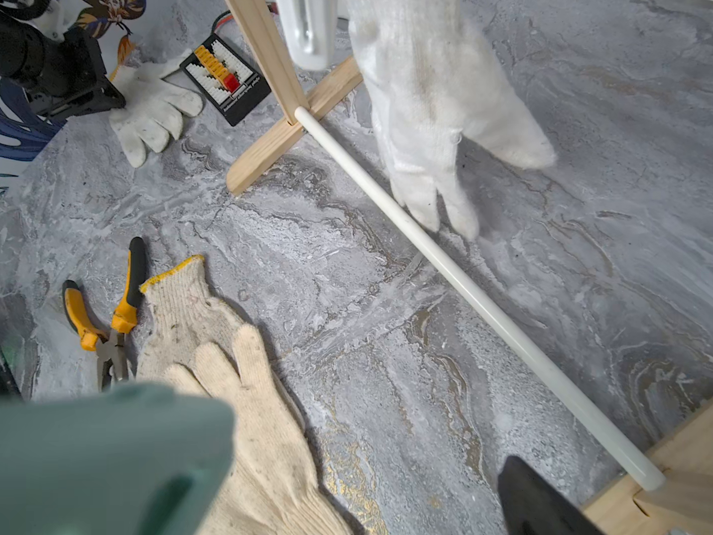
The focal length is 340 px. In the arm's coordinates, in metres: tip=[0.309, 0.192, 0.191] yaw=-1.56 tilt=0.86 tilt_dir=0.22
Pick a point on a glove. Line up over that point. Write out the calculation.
Glove: pixel (439, 87)
Spot straight below the gripper: (405, 447)
Error right in the picture ≈ 0.041 m
Error up in the picture ≈ 0.188 m
Picture right, in the arm's axes = (cos(yaw), sin(yaw)) = (cos(-1.56), sin(-1.56)) = (0.011, -1.000)
Picture up, in the arm's axes = (-sin(yaw), cos(yaw)) = (1.000, 0.011)
Move = error right * picture right + error up * picture up = 0.041 * (0.011, -1.000) + 0.188 * (1.000, 0.011) = (0.188, -0.039) m
Goal = tip + move = (0.309, 0.192) + (0.188, -0.039) = (0.497, 0.153) m
Length of the move = sqrt(0.188^2 + (-0.039)^2) = 0.192 m
Already lined up (within 0.02 m)? 0.192 >= 0.02, so no
